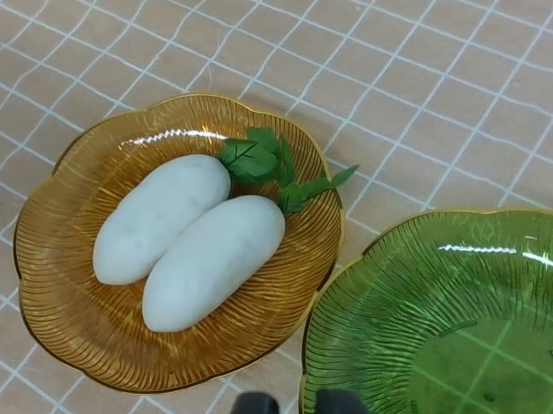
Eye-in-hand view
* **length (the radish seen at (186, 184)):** 4.7 inches
